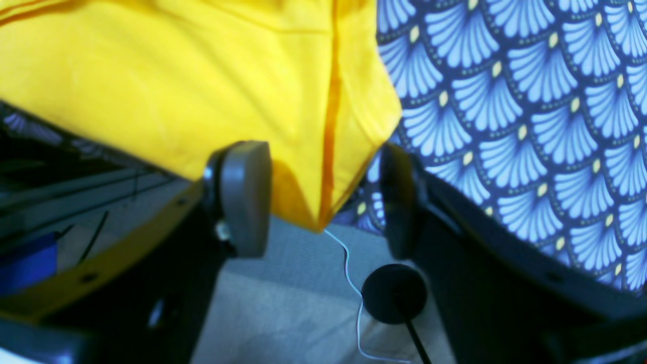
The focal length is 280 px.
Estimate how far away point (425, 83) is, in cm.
12.3
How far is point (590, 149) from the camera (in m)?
0.127
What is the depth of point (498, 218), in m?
0.133
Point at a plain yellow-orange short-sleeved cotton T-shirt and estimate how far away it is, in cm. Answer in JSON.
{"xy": [172, 79], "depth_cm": 12.1}
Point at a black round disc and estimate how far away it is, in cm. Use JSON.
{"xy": [394, 289], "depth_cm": 94.8}
